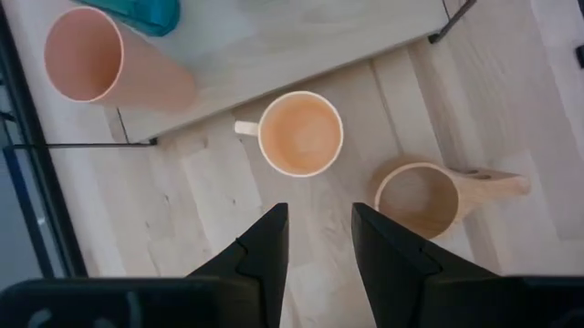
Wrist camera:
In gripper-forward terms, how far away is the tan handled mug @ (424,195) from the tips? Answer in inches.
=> roughly 8.7 in
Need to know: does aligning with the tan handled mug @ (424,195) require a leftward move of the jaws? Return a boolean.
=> false
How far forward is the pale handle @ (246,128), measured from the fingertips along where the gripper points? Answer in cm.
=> roughly 21.3 cm
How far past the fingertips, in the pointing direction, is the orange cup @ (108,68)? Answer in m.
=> roughly 0.204 m
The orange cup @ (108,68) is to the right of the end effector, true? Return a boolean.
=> false
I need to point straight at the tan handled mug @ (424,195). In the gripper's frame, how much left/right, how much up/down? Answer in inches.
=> right by 5.6 in, then down by 3.7 in
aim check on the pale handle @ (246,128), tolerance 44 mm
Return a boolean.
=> false
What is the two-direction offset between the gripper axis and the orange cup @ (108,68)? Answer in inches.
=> left by 7.6 in, then up by 1.9 in
